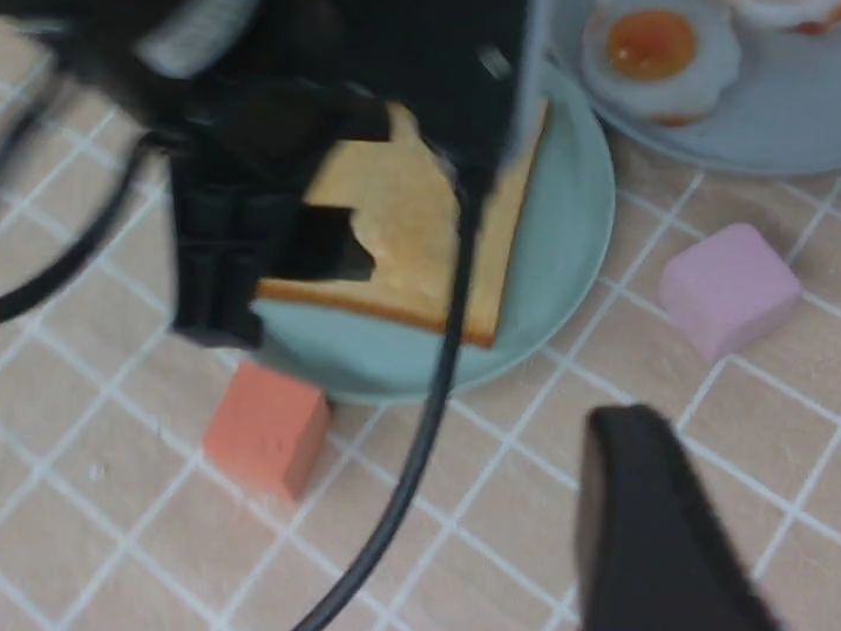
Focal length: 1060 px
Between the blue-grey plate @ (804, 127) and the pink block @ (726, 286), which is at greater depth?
the blue-grey plate

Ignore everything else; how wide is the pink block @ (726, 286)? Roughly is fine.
about 47 millimetres

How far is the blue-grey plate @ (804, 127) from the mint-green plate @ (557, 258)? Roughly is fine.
about 124 millimetres

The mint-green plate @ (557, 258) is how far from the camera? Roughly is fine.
about 444 millimetres

